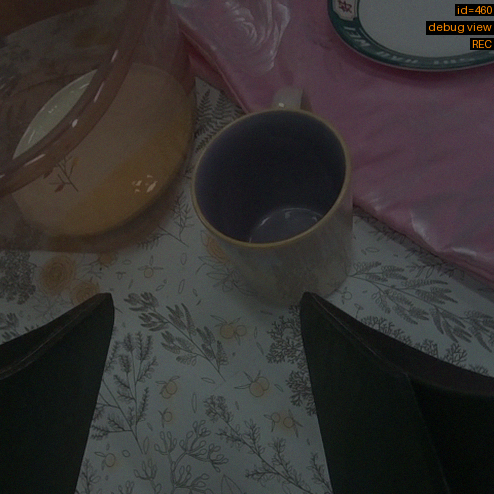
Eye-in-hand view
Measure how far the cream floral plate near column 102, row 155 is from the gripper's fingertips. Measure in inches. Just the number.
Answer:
7.6
